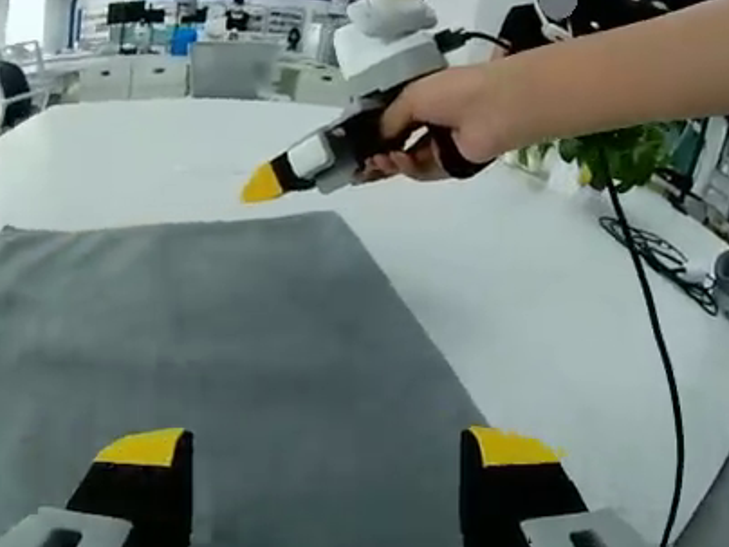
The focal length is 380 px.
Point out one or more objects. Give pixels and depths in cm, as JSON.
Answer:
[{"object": "white table", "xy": [536, 273], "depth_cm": 40.7}, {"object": "grey towel", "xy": [175, 381], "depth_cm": 19.4}]

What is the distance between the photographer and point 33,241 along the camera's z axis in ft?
0.832

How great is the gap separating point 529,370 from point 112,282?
12.86 inches

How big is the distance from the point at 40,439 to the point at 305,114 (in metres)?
0.900

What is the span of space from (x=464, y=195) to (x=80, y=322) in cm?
53.3

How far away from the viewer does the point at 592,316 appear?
0.353m

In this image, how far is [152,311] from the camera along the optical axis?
23.6 cm

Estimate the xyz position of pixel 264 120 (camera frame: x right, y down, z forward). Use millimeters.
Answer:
(-216, -334, 767)

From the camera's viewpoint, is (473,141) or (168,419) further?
(473,141)

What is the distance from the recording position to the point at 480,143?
0.208m

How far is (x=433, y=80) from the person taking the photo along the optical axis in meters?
0.211

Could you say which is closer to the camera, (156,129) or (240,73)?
(156,129)

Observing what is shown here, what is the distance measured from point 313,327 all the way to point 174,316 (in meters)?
0.097

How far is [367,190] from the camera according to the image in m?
0.508

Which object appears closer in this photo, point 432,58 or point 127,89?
point 432,58

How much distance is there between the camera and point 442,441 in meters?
0.198

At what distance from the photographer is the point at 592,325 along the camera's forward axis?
0.338 meters

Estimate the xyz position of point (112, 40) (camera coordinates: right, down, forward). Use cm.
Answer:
(-368.2, -344.6, 395.5)
